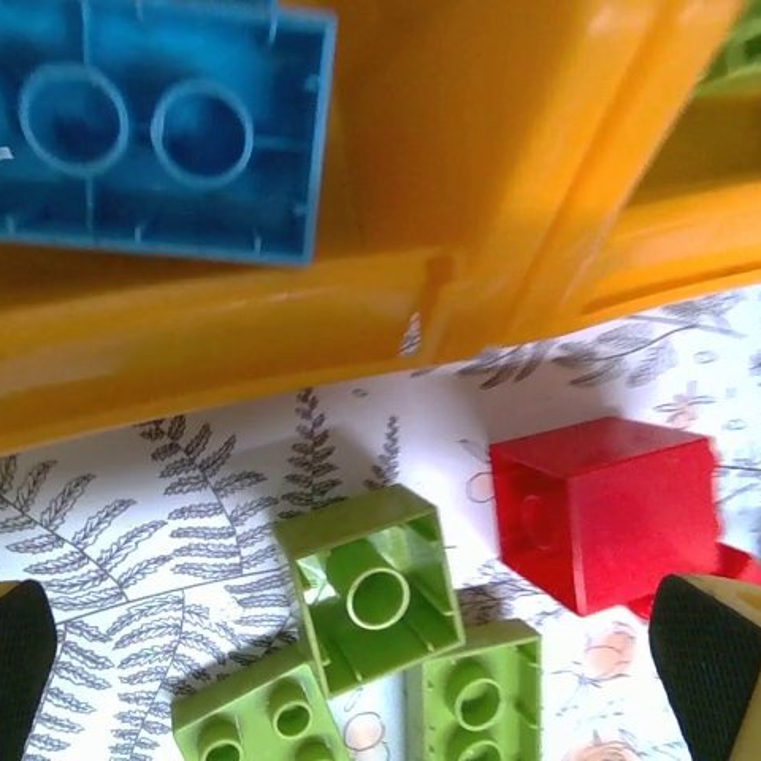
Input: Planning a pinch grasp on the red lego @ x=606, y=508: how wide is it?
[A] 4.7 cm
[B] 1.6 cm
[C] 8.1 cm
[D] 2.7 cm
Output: A
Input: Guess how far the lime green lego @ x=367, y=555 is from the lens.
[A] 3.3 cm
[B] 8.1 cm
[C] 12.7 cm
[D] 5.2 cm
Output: C
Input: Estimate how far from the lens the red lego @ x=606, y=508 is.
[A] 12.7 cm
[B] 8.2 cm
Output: A
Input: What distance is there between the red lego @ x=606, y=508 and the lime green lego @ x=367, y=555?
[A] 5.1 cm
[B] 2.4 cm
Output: A
